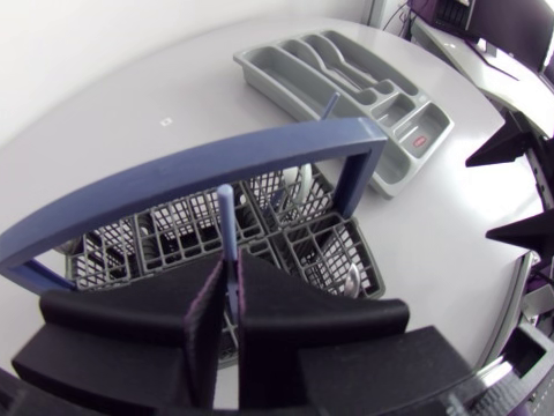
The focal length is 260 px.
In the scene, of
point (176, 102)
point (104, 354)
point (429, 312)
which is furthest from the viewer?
point (176, 102)

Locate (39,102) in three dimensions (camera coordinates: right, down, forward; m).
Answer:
(-0.518, -0.229, 0.364)

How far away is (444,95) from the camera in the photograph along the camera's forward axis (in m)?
0.525

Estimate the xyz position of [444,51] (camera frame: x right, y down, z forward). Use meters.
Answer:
(0.693, -0.582, 0.736)

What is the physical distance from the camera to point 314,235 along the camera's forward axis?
0.608 ft

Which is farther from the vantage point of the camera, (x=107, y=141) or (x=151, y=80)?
(x=151, y=80)

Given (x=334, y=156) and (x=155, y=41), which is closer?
(x=334, y=156)

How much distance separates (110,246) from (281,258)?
0.129 meters

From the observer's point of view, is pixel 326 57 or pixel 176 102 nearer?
pixel 176 102

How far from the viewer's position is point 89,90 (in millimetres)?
429

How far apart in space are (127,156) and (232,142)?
336 mm

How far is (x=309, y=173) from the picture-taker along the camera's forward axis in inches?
7.34

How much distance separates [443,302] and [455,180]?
217 mm

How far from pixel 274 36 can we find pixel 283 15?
0.179 meters

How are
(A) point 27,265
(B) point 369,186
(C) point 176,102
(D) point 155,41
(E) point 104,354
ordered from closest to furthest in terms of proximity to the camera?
1. (E) point 104,354
2. (A) point 27,265
3. (B) point 369,186
4. (C) point 176,102
5. (D) point 155,41

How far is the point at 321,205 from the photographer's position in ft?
0.666

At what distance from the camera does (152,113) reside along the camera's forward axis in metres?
0.398

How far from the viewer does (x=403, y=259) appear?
0.311m

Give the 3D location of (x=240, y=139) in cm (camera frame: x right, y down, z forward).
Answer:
(-1.3, -2.6, 9.6)

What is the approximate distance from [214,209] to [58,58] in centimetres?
52.8

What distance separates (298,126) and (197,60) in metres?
0.511

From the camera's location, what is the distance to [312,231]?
0.619 feet

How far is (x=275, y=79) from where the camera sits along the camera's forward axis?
18.21 inches
